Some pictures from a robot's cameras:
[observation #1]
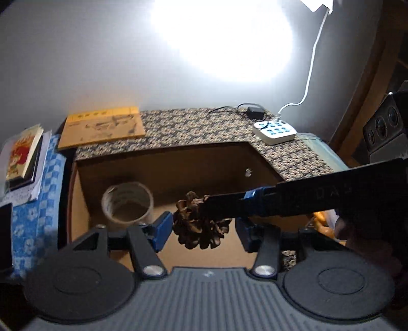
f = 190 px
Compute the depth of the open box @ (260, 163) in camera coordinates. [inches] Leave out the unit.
13.3

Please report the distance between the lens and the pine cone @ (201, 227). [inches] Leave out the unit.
5.4

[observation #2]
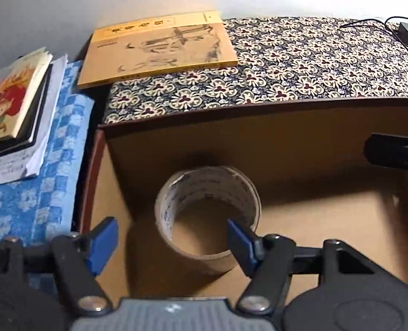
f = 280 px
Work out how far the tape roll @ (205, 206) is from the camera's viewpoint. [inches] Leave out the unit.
10.5

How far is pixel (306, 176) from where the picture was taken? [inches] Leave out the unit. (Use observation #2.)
10.9

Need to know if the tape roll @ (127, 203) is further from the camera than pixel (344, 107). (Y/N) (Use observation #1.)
N

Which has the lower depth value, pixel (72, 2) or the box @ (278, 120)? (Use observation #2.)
box @ (278, 120)

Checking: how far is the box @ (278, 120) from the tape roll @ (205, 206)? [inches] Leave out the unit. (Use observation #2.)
4.3

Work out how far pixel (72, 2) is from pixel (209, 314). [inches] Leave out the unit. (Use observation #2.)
21.7

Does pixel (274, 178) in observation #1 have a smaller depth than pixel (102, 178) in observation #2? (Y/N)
N

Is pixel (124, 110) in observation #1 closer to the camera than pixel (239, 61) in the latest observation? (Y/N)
N

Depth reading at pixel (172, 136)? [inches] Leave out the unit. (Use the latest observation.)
8.2

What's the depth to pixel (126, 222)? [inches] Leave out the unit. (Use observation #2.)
9.5

